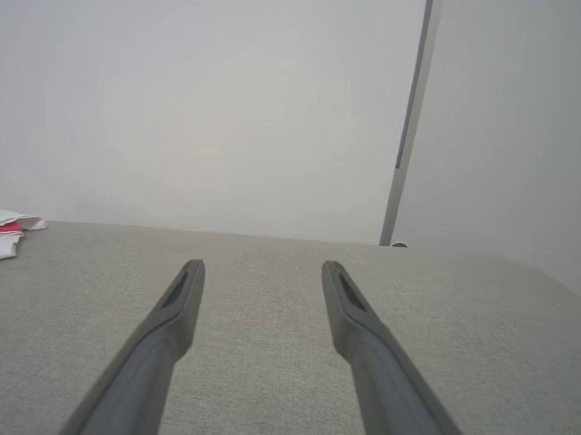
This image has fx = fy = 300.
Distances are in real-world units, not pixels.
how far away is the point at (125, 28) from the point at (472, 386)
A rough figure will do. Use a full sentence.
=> The distance of the point at (472, 386) from the point at (125, 28) is about 81 cm.
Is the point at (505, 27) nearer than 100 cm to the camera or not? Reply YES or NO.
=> YES.
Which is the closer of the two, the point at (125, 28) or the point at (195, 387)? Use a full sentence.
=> Between the point at (125, 28) and the point at (195, 387), the one that comes first in depth is the point at (195, 387).
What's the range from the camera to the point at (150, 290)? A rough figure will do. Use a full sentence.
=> The distance from the camera to the point at (150, 290) is 33 cm.
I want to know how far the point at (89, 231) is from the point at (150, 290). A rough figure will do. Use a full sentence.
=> In the real scene, the point at (89, 231) and the point at (150, 290) are separated by 25 cm, point to point.
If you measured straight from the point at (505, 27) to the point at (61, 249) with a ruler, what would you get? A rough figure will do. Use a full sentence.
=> As the crow flies, the point at (505, 27) to the point at (61, 249) is 87 cm.
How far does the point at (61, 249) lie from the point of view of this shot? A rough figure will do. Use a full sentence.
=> The point at (61, 249) appears at a camera distance of 41 cm.
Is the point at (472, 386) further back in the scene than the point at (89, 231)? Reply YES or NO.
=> NO.
